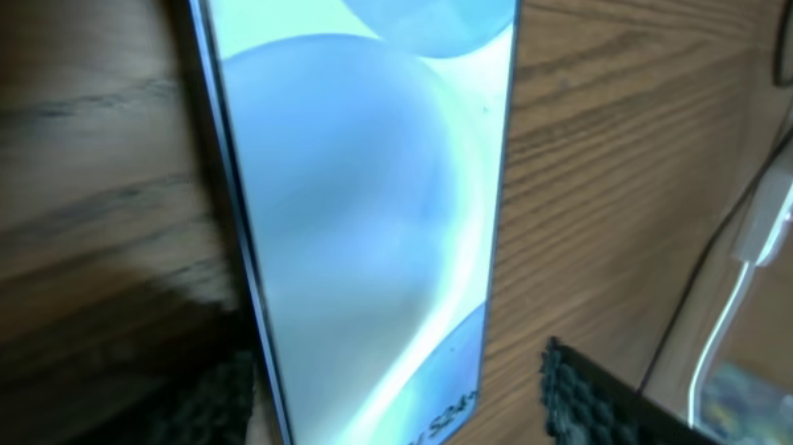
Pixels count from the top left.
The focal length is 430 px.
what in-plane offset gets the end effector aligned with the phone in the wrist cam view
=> Correction is 0.3 in left and 2.5 in up.
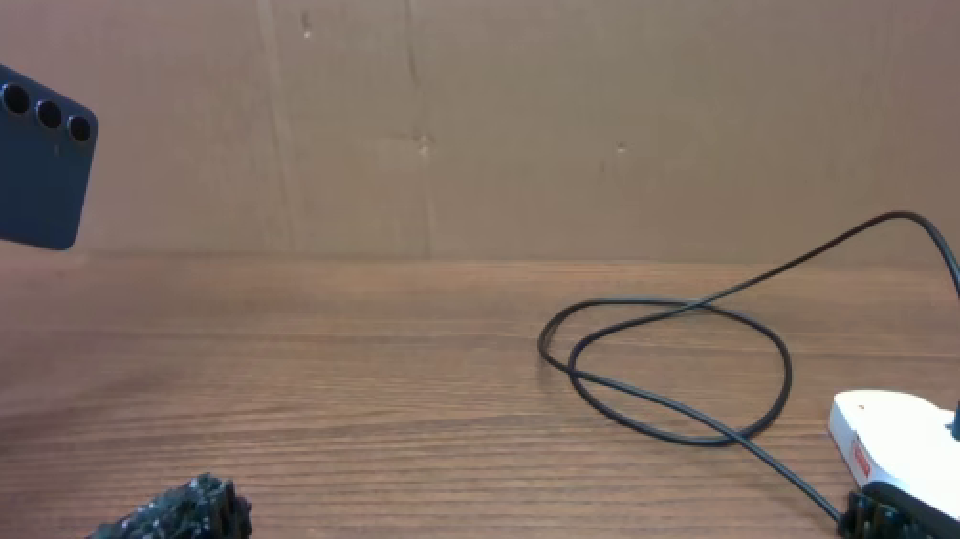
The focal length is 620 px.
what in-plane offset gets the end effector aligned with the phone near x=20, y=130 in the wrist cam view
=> Correction is 9.6 in left and 0.7 in up.
